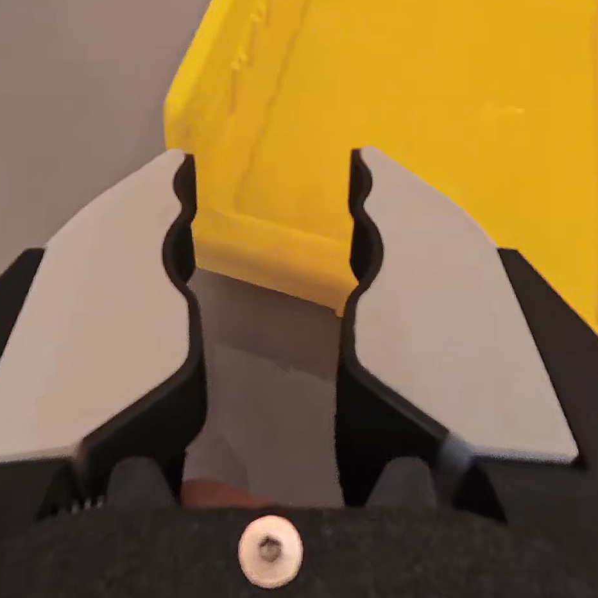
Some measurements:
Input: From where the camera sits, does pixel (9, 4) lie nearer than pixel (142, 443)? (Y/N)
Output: N
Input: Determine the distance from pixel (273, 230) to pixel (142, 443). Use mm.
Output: 101 millimeters
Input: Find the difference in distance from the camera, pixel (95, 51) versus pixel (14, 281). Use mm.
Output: 153 millimeters
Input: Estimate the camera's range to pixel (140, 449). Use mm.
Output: 72 millimeters
